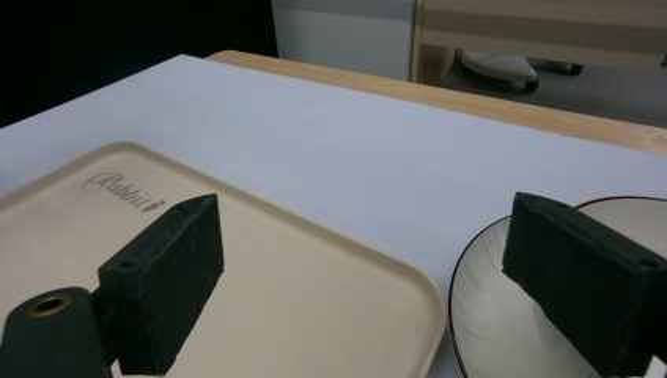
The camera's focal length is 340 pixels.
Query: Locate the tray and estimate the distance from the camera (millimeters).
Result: [299, 300], 217 millimeters
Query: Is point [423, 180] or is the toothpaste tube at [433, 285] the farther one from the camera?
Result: No toothpaste tube in view.
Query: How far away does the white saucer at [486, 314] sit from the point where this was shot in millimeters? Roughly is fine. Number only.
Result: 186
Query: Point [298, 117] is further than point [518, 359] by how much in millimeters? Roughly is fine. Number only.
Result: 234
